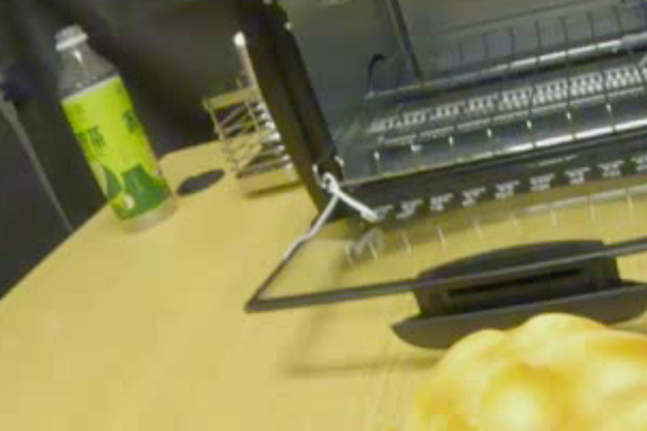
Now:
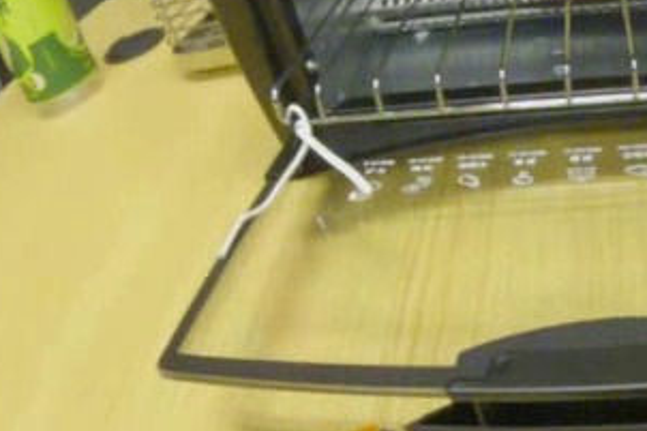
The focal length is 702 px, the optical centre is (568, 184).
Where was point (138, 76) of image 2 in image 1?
[204, 201]
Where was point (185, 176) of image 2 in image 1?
[242, 260]
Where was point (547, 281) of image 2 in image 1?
hidden
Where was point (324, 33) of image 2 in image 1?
[347, 148]
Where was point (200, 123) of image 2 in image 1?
[255, 224]
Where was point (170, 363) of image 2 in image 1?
[249, 310]
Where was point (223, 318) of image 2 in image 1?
[283, 314]
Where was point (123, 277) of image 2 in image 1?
[210, 308]
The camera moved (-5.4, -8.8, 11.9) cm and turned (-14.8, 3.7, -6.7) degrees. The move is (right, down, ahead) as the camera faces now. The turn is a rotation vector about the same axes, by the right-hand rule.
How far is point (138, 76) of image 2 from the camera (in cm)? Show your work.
Match in image 1: (204, 201)
Lens distortion: too large to triangulate
Depth by eye ≈ 43.6 cm
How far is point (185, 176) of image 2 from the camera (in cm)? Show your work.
Match in image 1: (242, 260)
Lens distortion: too large to triangulate
Depth by eye ≈ 32.1 cm
